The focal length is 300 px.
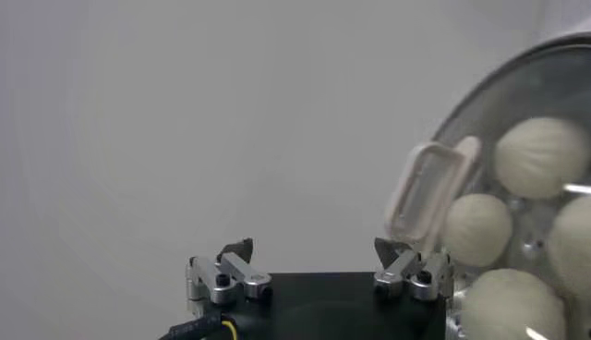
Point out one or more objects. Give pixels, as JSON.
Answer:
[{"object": "handle", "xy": [427, 198]}]

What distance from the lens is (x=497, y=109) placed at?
0.316 metres

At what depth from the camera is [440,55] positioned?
2.063 feet

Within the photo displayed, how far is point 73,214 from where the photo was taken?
58.2cm

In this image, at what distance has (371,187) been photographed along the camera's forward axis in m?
0.614

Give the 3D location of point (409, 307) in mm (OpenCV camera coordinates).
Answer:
(54, 64, 145)

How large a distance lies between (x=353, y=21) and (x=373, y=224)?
416mm

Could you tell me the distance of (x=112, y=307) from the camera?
583mm

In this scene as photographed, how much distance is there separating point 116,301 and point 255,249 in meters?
0.285

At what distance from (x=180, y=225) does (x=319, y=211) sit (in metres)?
0.274

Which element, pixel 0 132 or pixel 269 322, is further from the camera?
pixel 0 132

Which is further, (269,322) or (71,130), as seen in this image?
(71,130)

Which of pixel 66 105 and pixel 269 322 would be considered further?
pixel 66 105

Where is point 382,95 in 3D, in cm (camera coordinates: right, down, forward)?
(17.2, -15.8, 61.9)

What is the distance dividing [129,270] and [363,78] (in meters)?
0.598

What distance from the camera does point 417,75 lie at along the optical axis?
62.4 centimetres

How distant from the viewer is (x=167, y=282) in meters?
0.589

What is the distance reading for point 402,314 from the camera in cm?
13.9
